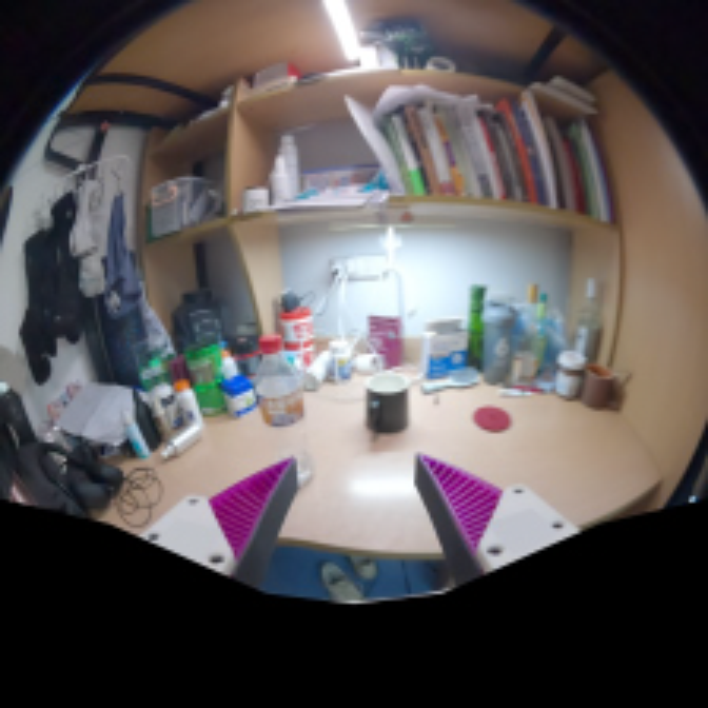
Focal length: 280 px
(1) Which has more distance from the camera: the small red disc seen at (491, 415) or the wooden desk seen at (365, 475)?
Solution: It's the small red disc.
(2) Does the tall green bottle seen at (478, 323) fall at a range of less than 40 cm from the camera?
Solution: No.
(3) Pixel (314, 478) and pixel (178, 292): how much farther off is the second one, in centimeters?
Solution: Approximately 43.7 cm.
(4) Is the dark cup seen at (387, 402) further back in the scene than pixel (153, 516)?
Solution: Yes.
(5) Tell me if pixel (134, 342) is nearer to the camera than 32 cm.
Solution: No.
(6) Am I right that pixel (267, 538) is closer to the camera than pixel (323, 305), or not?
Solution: Yes.
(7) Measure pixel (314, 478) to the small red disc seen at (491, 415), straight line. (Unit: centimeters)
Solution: roughly 41.1 cm
